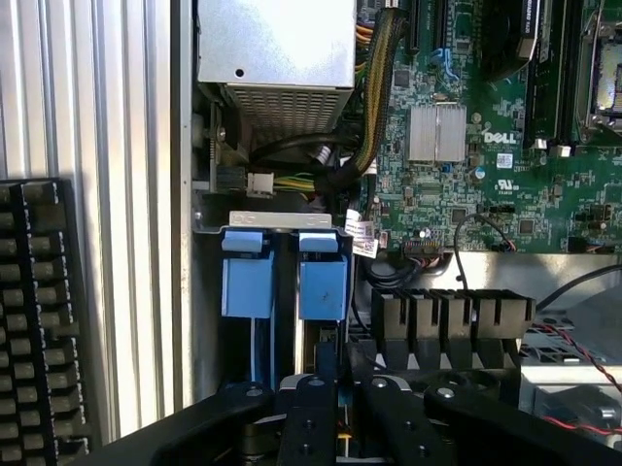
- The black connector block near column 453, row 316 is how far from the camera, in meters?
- 0.240 meters
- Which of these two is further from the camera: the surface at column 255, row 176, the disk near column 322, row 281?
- The surface at column 255, row 176
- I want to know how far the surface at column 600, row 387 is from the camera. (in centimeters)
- 19.5 centimeters
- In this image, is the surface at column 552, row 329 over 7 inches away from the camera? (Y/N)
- Y
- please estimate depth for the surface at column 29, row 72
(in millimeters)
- 306 millimeters
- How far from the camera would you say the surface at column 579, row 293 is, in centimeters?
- 32.5 centimeters
